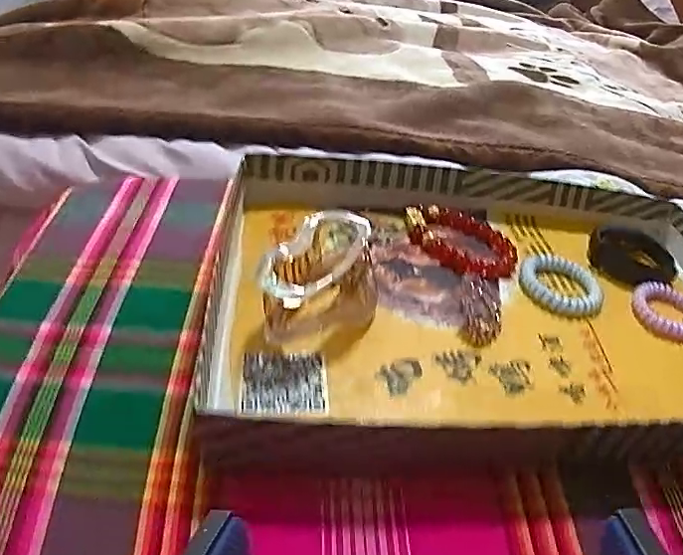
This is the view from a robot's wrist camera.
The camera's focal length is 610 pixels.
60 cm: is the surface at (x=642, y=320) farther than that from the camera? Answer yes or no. no
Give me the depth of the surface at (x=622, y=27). 171.7 cm
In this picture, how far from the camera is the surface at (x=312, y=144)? 61.1 cm
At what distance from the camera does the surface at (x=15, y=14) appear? 75.3 cm
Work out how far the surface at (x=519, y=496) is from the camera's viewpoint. 23.1 cm
